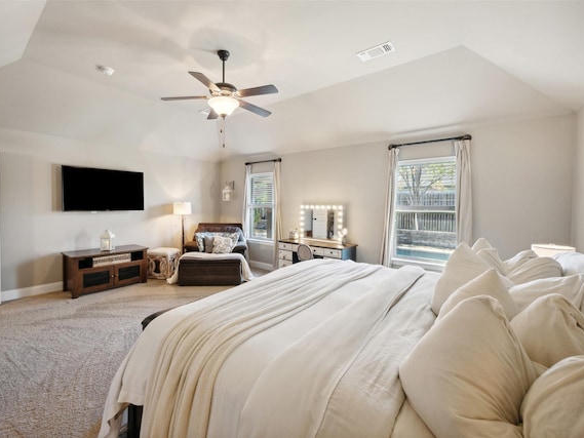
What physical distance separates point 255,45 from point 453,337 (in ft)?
9.63

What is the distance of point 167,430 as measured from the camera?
116 cm

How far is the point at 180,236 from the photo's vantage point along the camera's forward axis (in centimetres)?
603

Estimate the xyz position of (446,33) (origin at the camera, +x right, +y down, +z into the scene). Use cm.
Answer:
(141, -169, 251)

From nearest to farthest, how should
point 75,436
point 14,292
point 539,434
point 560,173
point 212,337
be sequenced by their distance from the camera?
1. point 539,434
2. point 212,337
3. point 75,436
4. point 560,173
5. point 14,292

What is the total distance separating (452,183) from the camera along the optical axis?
4026 millimetres

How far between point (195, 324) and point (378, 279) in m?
1.56

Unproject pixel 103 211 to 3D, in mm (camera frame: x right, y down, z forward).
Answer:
(-3400, -134, 4771)

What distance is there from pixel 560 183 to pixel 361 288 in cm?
303

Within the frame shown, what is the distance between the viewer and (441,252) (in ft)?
13.6

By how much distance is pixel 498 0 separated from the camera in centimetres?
192

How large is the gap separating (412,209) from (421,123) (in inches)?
50.6

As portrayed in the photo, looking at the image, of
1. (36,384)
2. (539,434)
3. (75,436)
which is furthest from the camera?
(36,384)

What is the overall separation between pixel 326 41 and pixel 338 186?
2667 mm

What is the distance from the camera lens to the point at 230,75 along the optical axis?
3.32 meters

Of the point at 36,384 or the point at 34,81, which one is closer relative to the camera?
the point at 36,384

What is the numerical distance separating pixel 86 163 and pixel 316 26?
173 inches

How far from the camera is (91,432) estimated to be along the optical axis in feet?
5.43

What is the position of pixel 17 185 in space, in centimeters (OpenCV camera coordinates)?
(-408, -51, 391)

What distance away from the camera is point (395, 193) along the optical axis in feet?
14.3

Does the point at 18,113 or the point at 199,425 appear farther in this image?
the point at 18,113

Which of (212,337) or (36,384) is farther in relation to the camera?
(36,384)

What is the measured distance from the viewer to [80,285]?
4.00 m
